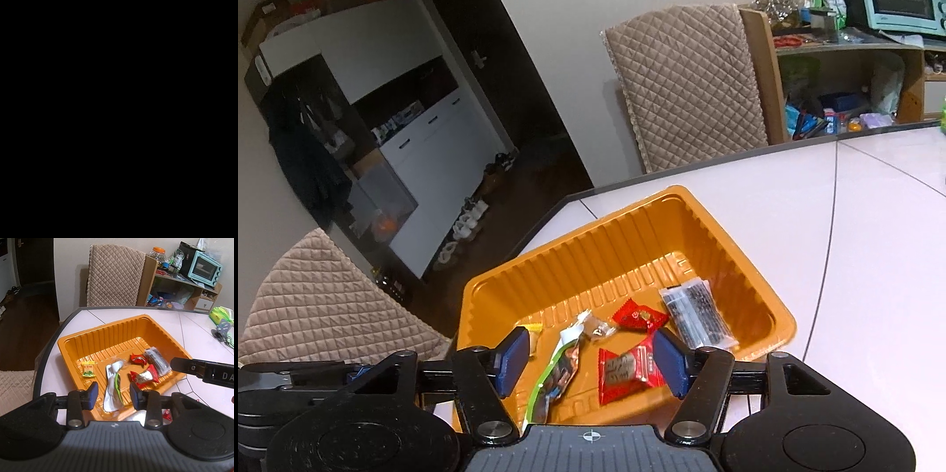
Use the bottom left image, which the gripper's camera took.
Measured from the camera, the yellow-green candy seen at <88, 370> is 304 mm away.
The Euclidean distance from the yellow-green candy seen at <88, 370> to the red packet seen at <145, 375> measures 130 mm.
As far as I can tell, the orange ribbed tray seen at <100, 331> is 328 mm from the camera.
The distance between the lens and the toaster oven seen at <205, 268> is 910 mm.
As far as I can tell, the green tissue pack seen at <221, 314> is 560 mm from the camera.
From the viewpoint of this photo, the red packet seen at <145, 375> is 295 mm away.
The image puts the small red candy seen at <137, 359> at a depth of 338 mm.
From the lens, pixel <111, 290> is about 1014 mm away.
